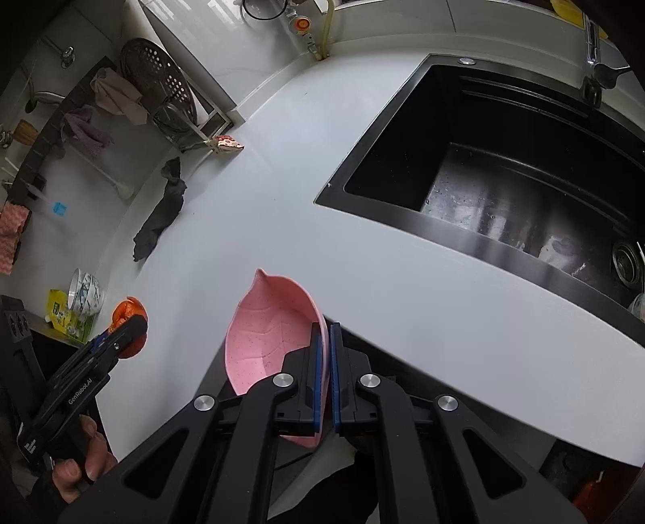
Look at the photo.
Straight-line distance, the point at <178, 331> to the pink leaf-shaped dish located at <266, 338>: 20 cm.
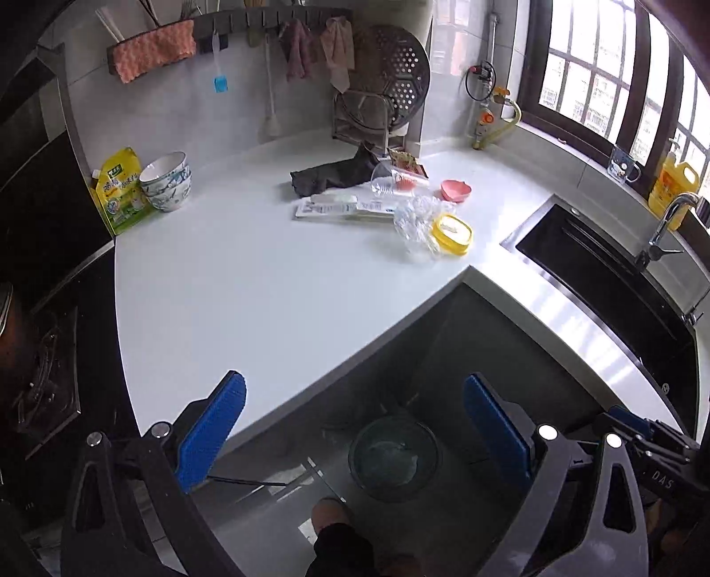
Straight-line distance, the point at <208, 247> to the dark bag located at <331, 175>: 29 cm.
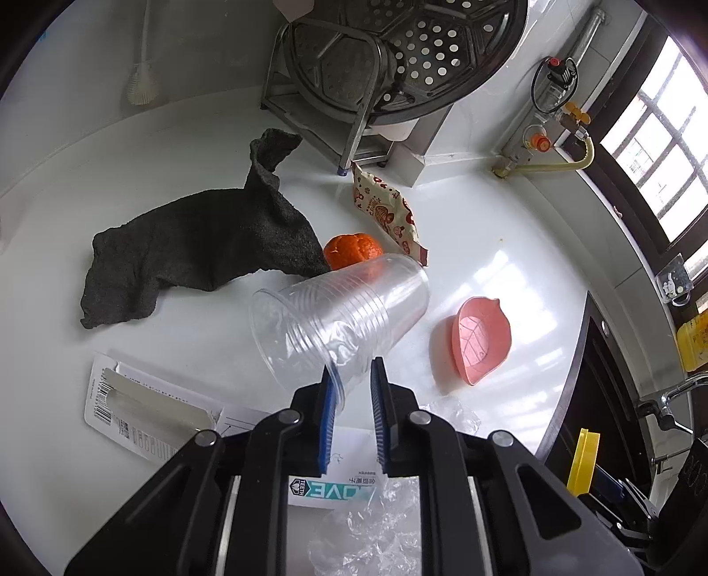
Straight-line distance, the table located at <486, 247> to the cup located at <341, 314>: 27 cm.
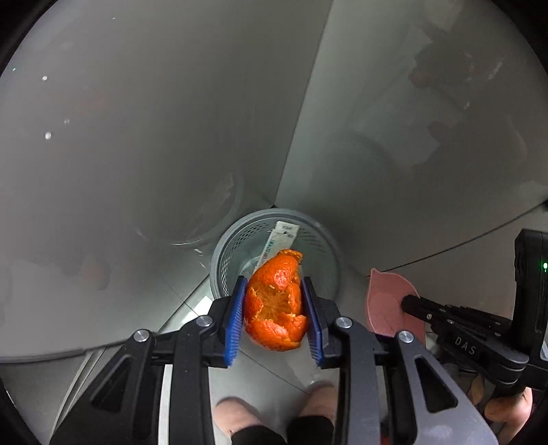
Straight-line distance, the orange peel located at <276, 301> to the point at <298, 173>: 38 cm.
